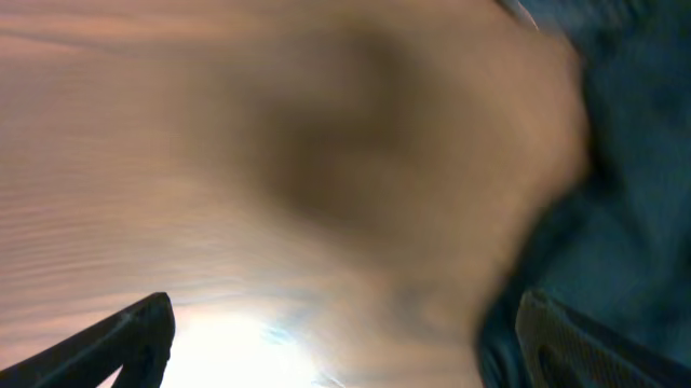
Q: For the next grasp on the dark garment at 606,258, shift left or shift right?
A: Right
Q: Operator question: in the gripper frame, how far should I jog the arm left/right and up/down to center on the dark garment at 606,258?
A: 171 mm right and 62 mm down
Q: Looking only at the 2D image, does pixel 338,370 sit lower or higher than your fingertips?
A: Lower
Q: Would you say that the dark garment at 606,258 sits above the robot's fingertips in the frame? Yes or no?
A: Yes
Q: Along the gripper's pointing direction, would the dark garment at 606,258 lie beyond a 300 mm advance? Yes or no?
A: No
